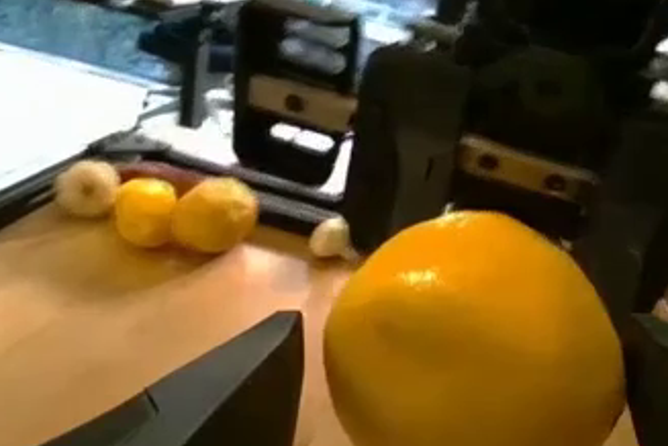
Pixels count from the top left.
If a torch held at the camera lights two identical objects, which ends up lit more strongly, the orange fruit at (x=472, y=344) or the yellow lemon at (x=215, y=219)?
the orange fruit
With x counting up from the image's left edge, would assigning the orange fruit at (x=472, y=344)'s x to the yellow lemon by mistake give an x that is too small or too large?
too large
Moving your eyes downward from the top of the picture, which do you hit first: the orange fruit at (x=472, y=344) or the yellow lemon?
the yellow lemon
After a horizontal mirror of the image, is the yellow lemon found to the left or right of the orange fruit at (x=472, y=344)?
right
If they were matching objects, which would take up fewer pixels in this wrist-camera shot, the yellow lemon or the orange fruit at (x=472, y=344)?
the yellow lemon
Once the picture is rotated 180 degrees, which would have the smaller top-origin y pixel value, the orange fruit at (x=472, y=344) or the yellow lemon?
the orange fruit
